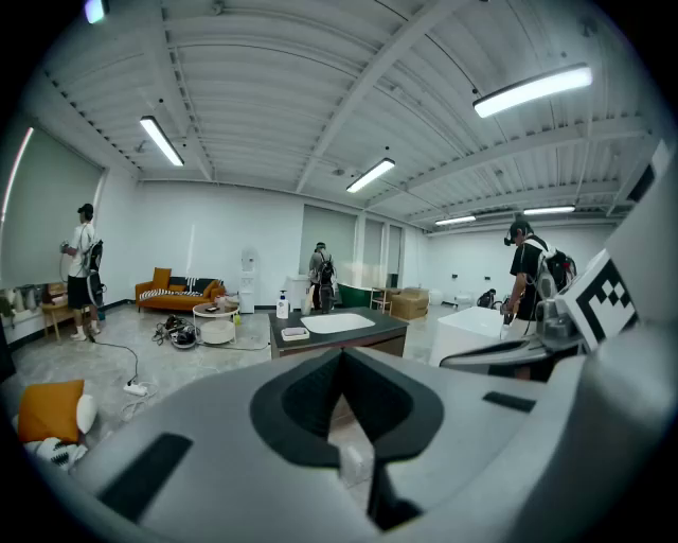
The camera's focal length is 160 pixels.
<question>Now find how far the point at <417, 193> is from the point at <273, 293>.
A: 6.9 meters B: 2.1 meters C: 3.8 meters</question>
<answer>C</answer>
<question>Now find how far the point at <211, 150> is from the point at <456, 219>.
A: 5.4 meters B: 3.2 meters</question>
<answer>A</answer>
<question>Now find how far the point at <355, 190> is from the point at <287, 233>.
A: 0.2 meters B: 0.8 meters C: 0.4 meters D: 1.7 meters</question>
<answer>D</answer>
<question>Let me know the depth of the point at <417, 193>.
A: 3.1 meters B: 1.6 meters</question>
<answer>A</answer>
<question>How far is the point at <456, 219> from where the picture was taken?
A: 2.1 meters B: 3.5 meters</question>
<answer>B</answer>
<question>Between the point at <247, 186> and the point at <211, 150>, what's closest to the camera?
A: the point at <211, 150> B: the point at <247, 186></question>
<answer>A</answer>
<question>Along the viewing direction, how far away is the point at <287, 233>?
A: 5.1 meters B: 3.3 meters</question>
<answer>B</answer>
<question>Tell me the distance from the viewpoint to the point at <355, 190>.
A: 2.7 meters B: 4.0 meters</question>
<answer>A</answer>
